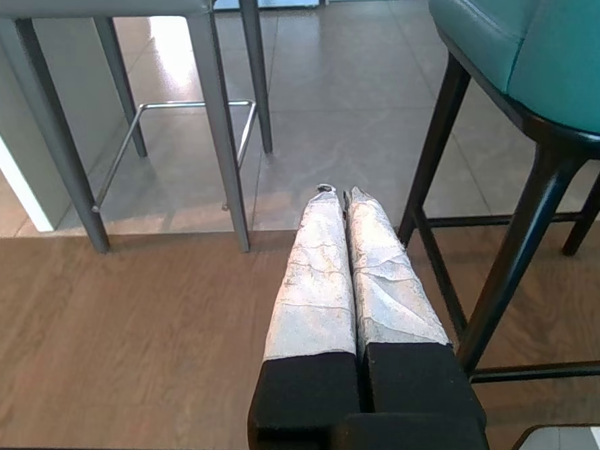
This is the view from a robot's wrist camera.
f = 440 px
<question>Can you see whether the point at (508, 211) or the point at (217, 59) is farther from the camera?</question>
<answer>the point at (508, 211)</answer>
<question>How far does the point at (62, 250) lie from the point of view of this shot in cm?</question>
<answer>approximately 108.0 cm</answer>
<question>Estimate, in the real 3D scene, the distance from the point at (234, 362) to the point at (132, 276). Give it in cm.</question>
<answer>approximately 34.5 cm</answer>
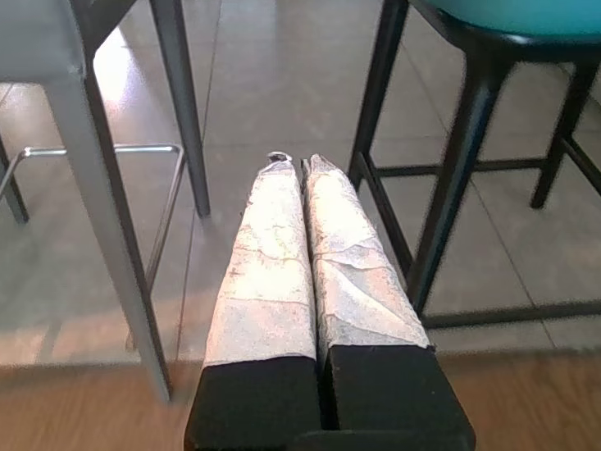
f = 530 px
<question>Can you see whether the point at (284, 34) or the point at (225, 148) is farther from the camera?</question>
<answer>the point at (284, 34)</answer>
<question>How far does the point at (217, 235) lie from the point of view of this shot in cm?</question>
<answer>approximately 108.5 cm</answer>
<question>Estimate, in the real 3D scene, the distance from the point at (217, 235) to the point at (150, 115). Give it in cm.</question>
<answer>approximately 53.6 cm</answer>
